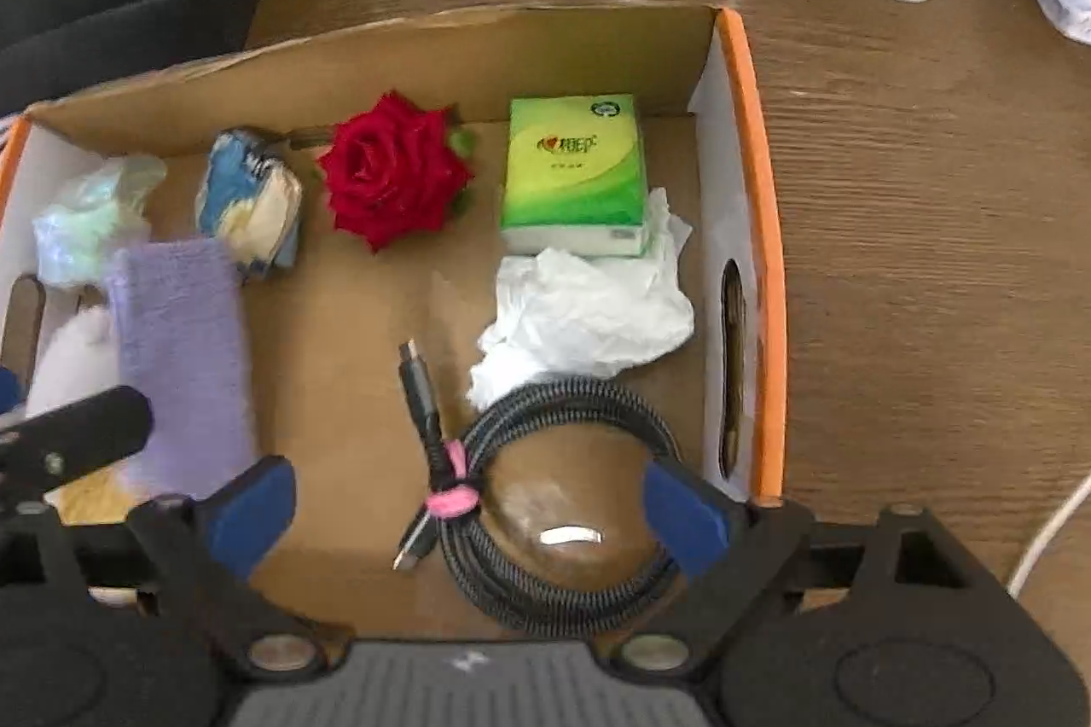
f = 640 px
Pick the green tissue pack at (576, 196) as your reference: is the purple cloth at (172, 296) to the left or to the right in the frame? left
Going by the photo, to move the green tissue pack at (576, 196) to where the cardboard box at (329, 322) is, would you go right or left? left
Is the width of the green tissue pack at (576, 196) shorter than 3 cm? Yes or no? no
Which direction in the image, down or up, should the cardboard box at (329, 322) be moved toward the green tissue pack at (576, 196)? up
